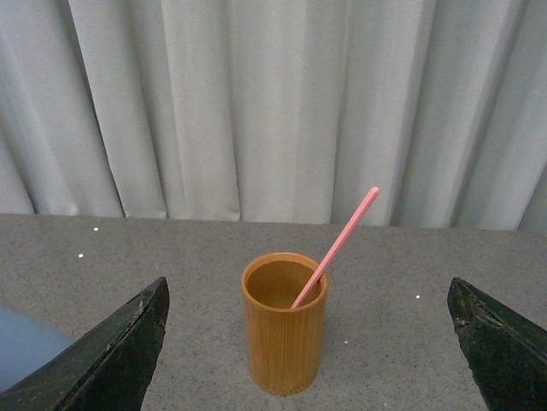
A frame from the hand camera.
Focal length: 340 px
Relative to the camera, the surface at column 388, row 38 sits at a depth of 49.1 cm.
The z-distance from the camera to the surface at column 296, row 80 is 50.7 cm.
The segment joining the surface at column 408, row 154 and the surface at column 114, row 82 has a length of 49.7 cm.
Looking through the camera, the surface at column 255, row 201 is about 64.1 cm away.
Measured from the camera, the surface at column 114, row 82 is 50.9 cm away.
Subtracting the depth of the surface at column 38, row 300 from that of the surface at column 408, row 154 gives 13.3 cm.
Taking depth into account, the surface at column 38, row 300 and the surface at column 230, row 261 are 27.3 cm apart.
The surface at column 230, row 261 appears at a camera distance of 54.2 cm.
